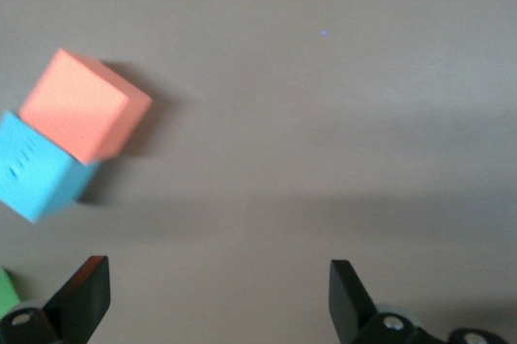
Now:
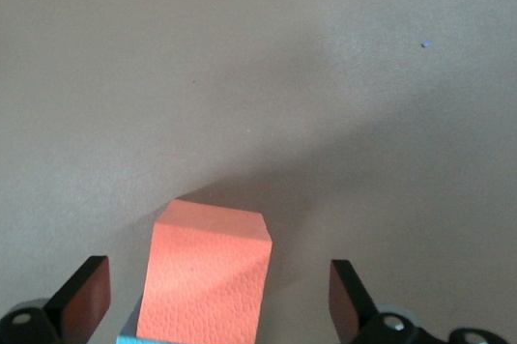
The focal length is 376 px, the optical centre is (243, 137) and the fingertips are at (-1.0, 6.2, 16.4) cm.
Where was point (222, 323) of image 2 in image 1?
[77, 137]
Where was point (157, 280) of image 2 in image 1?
[47, 89]
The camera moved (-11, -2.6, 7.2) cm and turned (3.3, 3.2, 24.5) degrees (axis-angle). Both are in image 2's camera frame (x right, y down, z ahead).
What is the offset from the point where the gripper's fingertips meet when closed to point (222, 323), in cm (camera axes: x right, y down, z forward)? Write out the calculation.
Same point in image 1: (77, 137)
Lens distortion: small
With the camera's turn undone = (77, 137) rotated by (-3.3, -3.2, -24.5) degrees = (71, 234)
Shift in x = 71 - 222 = -151 px
Pixels from centre = 71 - 243 = -172 px
Depth = (focal length · move right - pixels from centre · move ahead) / shift = (376 · (-11) - (-172) · 7.2) / (-151) = (-4136 - (-1238.4)) / (-151) = -2897.6 / (-151) = 19.2 cm
Right of the camera = (x - centre x) · depth / focal length = (222 - 243) · 19.2 / 376 = -1.1 cm
Down from the camera = (y - centre y) · depth / focal length = (323 - 137) · 19.2 / 376 = 9.5 cm
Offset = (right, down, depth) - fingertips = (-1.1, 9.5, 19.2) - (-1.0, 6.2, 16.4) = (-0.1, 3.3, 2.8) cm
If I closed now, would that point be between the fingertips? no
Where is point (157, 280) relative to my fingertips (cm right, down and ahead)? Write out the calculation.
Same point in image 1: (47, 89)
Lens distortion: small
With the camera's turn undone = (47, 89) rotated by (-3.3, -3.2, -24.5) degrees = (22, 202)
Shift in x = 22 - 157 = -135 px
Pixels from centre = 22 - 243 = -221 px
Depth = (focal length · move right - pixels from centre · move ahead) / shift = (376 · (-11) - (-221) · 7.2) / (-135) = (-4136 - (-1591.2)) / (-135) = -2544.8 / (-135) = 18.9 cm
Right of the camera = (x - centre x) · depth / focal length = (157 - 243) · 18.9 / 376 = -4.3 cm
Down from the camera = (y - centre y) · depth / focal length = (280 - 137) · 18.9 / 376 = 7.2 cm
Offset = (right, down, depth) - fingertips = (-4.3, 7.2, 18.9) - (-1.0, 6.2, 16.4) = (-3.3, 1.0, 2.5) cm
If I closed now, would that point be between the fingertips? no
